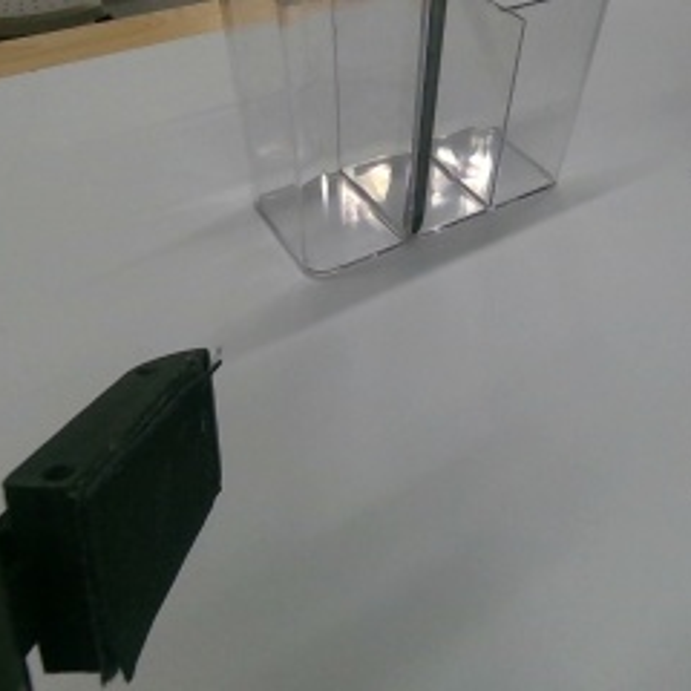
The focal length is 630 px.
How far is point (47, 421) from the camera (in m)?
0.193
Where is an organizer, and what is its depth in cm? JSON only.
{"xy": [413, 93], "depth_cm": 20.0}
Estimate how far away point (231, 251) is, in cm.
24.6
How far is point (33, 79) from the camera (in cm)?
32.8
